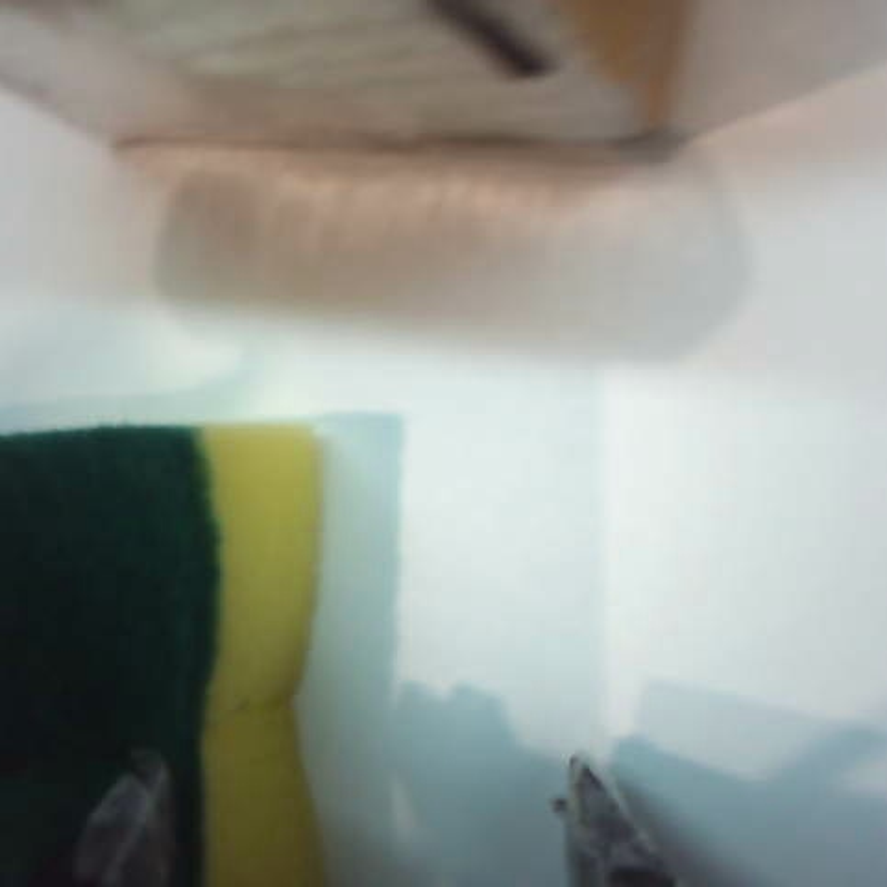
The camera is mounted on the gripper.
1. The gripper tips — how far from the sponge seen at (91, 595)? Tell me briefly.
Something like 48 millimetres.
